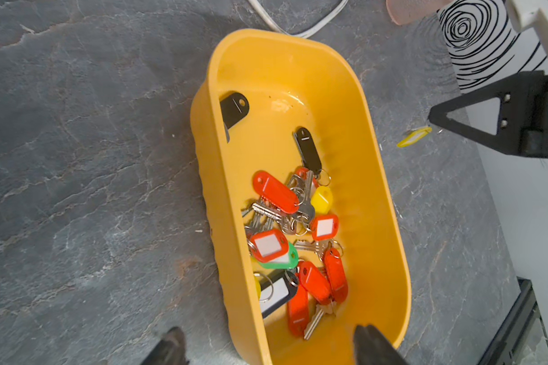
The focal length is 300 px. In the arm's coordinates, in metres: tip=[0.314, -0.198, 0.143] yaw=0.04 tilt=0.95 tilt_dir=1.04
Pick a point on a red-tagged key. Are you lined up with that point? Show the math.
Red-tagged key: at (269, 186)
Spot straight below the gripper: (146, 298)
Offset right in the picture ≈ 0.093 m
Offset up in the picture ≈ 0.082 m
Picture right, in the arm's axes = (cos(yaw), sin(yaw)) = (cos(0.04), sin(0.04)) = (0.999, 0.040)
Picture up, in the arm's axes = (-sin(yaw), cos(yaw)) = (-0.040, 0.999)
Move = offset right * picture right + offset up * picture up = 0.093 * (0.999, 0.040) + 0.082 * (-0.040, 0.999) = (0.090, 0.086) m
New position = tip + move = (0.314, -0.198) + (0.090, 0.086) = (0.404, -0.112) m
Distance to move = sqrt(0.090^2 + 0.086^2) = 0.124 m
Lined up (within 0.02 m)? 0.124 >= 0.02, so no
